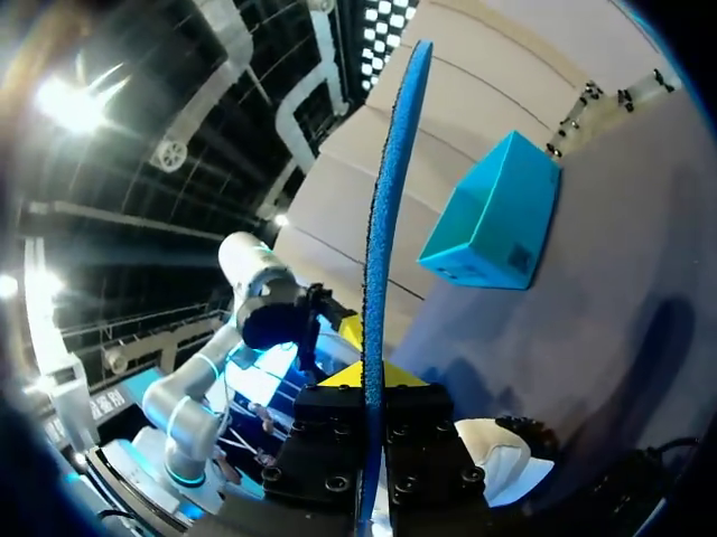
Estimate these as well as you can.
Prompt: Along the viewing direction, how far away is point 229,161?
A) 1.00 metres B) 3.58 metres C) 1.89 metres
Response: B) 3.58 metres

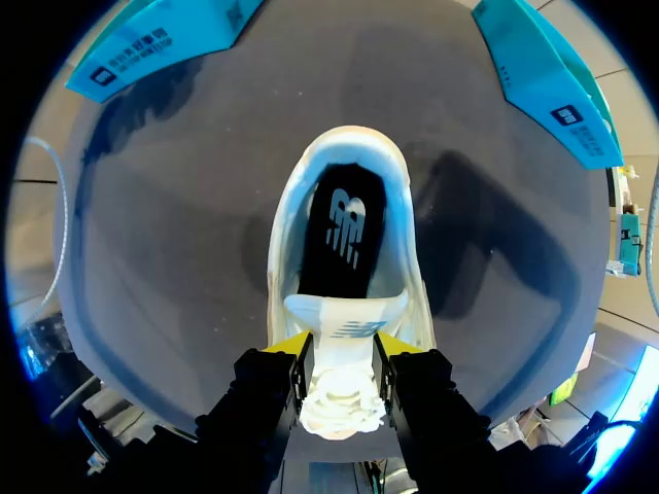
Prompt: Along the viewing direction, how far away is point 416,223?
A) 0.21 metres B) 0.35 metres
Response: A) 0.21 metres

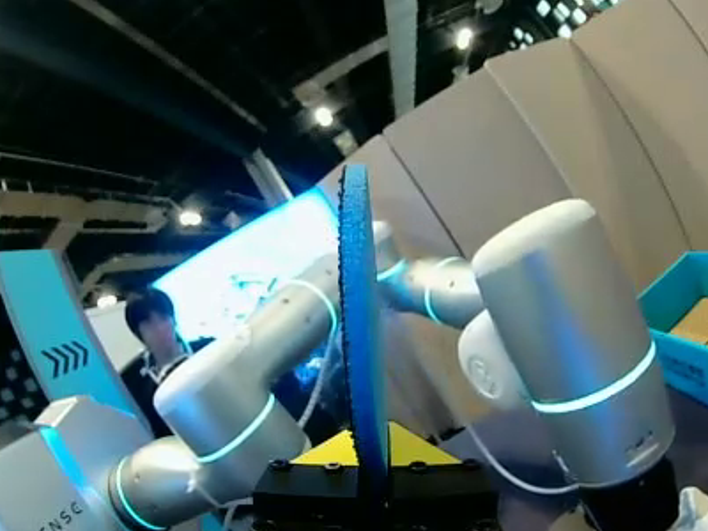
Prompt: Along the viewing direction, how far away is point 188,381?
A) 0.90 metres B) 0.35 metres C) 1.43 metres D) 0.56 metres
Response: B) 0.35 metres

